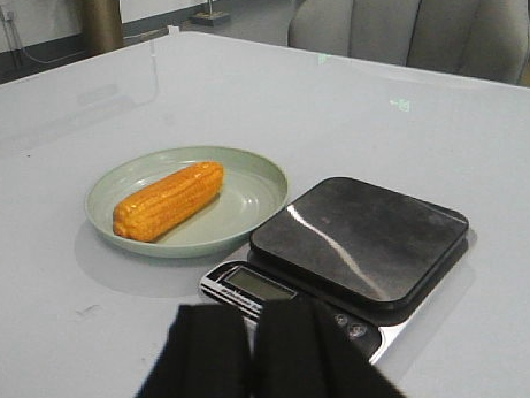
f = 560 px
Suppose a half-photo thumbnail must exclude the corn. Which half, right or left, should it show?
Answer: right
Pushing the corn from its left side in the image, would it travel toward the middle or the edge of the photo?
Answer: the middle
